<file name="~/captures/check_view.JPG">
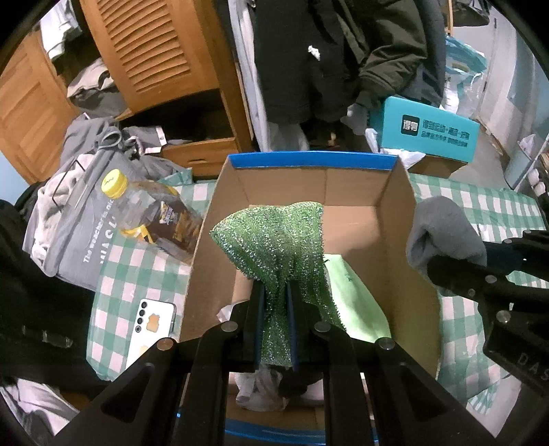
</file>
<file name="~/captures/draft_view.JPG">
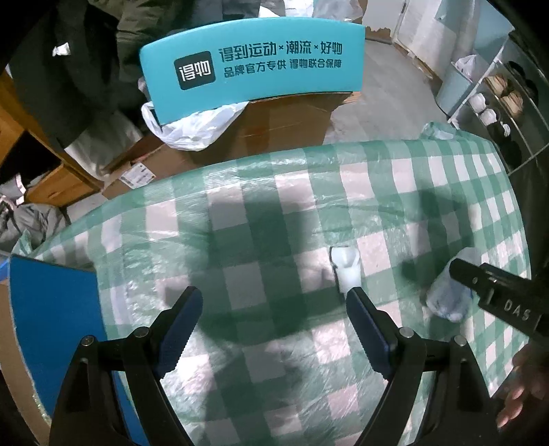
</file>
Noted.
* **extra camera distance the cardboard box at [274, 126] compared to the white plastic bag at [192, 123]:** 4.0 inches.
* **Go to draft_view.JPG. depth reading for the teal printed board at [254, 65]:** 9.1 inches.
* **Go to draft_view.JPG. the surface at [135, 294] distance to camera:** 5.9 inches.
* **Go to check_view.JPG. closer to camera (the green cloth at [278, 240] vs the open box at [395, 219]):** The green cloth.
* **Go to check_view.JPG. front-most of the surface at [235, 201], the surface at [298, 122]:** The surface at [235, 201].
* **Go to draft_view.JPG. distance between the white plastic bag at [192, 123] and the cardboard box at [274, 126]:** 6.5 inches.
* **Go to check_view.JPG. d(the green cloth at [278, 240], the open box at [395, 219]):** 7.9 inches.
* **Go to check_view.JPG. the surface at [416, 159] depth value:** 17.2 inches.
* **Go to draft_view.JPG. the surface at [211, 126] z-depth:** 11.0 inches.
